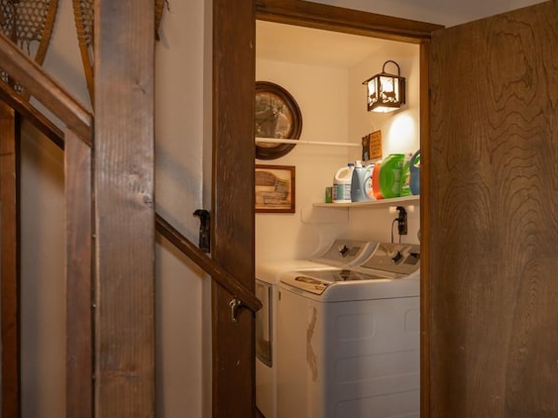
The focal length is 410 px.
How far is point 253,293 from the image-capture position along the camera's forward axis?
1.42 m

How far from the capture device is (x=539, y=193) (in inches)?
60.0

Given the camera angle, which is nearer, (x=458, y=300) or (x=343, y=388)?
(x=458, y=300)

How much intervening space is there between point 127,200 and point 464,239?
4.89 feet

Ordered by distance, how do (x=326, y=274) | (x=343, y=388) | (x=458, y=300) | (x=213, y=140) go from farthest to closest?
(x=326, y=274)
(x=343, y=388)
(x=458, y=300)
(x=213, y=140)

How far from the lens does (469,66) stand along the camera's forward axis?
171 cm

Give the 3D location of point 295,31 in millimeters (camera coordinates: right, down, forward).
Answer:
(109, -1171, 2700)

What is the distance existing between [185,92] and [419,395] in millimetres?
1856

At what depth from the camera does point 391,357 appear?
2160 millimetres

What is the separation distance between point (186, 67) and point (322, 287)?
1.21 metres

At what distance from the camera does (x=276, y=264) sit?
284 centimetres

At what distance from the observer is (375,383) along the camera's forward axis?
212cm

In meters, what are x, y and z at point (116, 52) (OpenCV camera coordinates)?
(-0.25, -0.24, 0.61)

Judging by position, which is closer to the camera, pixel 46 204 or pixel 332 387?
pixel 46 204

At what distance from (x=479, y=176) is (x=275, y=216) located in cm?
175

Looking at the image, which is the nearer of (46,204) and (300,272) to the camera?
(46,204)

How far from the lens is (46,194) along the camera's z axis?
1.45 metres

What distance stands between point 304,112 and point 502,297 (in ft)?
7.06

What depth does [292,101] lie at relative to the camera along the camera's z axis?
3.25m

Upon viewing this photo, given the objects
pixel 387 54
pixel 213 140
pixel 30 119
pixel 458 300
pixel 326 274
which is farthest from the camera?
pixel 387 54

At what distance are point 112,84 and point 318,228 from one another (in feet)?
9.21

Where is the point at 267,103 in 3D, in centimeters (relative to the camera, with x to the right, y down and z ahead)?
(-9, -82, 318)

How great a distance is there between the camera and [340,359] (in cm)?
204
